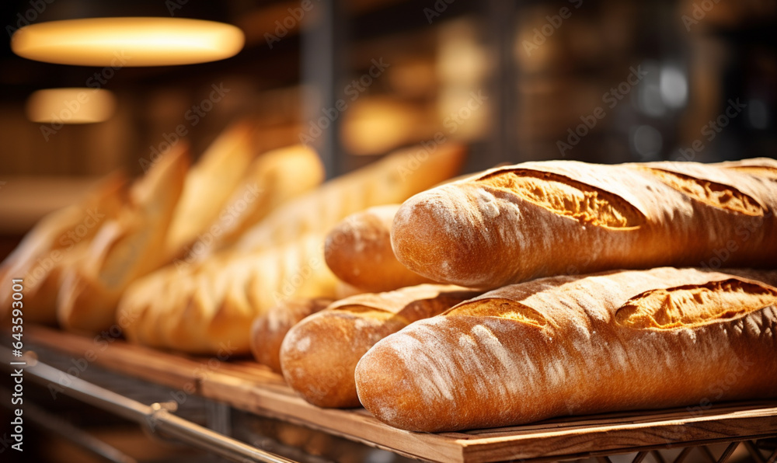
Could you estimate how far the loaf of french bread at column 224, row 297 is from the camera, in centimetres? 134.5 centimetres
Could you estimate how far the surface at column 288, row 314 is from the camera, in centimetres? 117.8 centimetres
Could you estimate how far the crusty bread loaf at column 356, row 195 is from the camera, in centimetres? 144.1 centimetres
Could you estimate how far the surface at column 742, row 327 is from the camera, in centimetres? 105.4 centimetres
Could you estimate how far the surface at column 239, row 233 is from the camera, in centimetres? 154.7 centimetres
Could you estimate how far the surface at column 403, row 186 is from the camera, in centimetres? 140.1 centimetres
